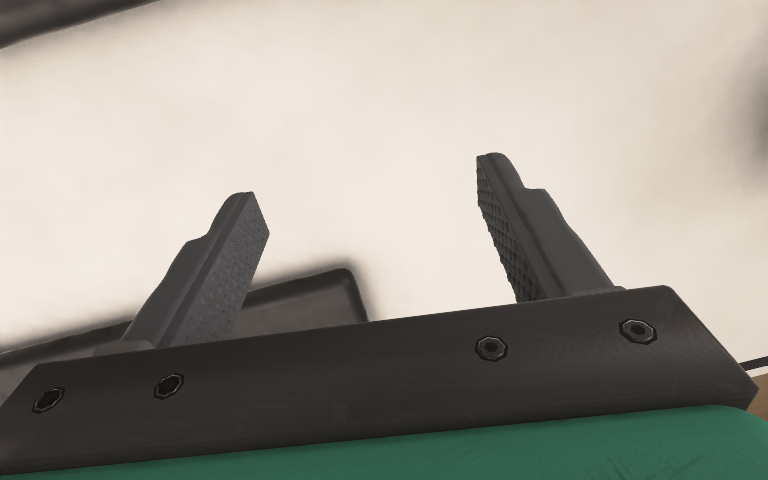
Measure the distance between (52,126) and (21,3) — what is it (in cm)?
7.3

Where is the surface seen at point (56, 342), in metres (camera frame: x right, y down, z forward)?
(-0.250, 0.078, 0.306)

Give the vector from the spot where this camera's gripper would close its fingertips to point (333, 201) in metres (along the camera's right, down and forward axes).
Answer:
(-0.029, -0.011, 0.132)

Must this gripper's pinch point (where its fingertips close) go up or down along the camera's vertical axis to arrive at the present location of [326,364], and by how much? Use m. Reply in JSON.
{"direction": "down", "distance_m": 0.036}

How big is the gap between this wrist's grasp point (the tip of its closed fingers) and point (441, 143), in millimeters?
136

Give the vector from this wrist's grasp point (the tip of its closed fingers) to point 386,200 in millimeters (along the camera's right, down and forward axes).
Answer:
(8, -12, 135)

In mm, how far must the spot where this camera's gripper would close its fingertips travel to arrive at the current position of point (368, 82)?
124

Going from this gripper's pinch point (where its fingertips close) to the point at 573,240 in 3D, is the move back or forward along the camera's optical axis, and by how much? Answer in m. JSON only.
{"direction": "back", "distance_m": 0.057}

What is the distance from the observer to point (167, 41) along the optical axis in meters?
0.226

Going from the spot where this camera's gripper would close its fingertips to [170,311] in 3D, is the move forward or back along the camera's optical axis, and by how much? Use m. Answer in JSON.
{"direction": "back", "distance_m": 0.054}

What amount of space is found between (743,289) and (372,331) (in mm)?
445

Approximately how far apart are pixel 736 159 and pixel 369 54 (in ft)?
0.921

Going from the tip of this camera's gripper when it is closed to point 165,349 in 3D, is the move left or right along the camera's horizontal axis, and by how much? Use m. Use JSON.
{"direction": "left", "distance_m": 0.032}

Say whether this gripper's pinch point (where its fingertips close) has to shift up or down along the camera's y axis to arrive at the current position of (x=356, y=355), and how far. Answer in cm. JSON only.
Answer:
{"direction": "down", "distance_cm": 3.4}

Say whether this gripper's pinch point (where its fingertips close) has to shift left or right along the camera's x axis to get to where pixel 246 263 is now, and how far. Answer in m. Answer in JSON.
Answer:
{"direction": "left", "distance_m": 0.040}

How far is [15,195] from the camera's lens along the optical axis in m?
0.260

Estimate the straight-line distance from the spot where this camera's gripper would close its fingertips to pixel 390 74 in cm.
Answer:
12.7

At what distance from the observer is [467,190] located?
0.289 metres

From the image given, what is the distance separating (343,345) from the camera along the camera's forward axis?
0.064 meters

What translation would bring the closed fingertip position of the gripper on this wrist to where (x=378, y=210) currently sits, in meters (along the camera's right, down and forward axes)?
(0.002, -0.005, 0.138)
